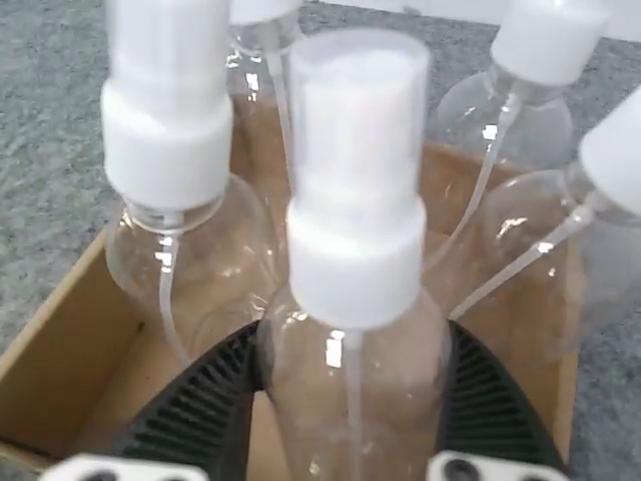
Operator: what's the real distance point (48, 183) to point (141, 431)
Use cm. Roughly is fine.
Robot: 18 centimeters
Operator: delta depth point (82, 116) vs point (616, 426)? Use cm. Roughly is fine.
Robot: 8 centimeters
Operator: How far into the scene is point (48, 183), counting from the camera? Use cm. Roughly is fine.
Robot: 22 centimeters
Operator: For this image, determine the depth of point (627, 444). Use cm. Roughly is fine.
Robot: 17 centimeters
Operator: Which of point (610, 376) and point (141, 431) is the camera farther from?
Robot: point (610, 376)
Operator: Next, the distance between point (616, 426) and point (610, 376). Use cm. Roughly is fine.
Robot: 2 centimeters
